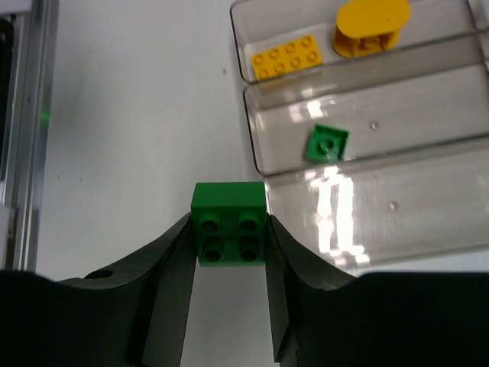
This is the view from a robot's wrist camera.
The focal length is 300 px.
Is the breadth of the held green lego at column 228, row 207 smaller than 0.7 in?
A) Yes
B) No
B
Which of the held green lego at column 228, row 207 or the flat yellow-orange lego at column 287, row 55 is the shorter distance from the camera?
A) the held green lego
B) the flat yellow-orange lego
A
